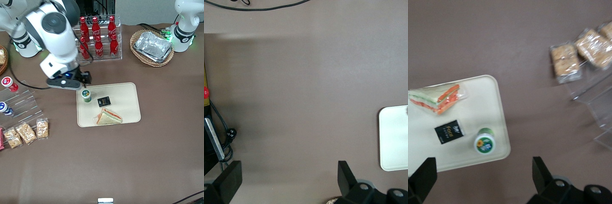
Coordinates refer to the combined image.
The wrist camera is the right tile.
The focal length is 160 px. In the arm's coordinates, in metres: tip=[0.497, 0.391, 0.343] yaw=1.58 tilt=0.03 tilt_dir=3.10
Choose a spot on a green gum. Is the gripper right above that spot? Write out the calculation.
Green gum: at (484, 143)
Going straight down, the gripper lands at: (493, 108)
Offset right in the image ≈ -0.023 m
Offset up in the image ≈ -0.081 m
Image right, in the arm's axes = (cos(yaw), sin(yaw)) = (cos(1.58), sin(1.58)) = (-0.009, 1.000)
Image up, in the arm's axes = (-sin(yaw), cos(yaw)) = (-1.000, -0.009)
Move = offset right × image right + offset up × image up = -0.023 × (-0.009, 1.000) + (-0.081) × (-1.000, -0.009) = (0.081, -0.022) m
Goal = tip + move = (0.497, 0.391) + (0.081, -0.022) = (0.578, 0.369) m
Distance to move = √(0.081² + (-0.022)²) = 0.084 m
Lined up (within 0.02 m)? 0.084 ≥ 0.02, so no
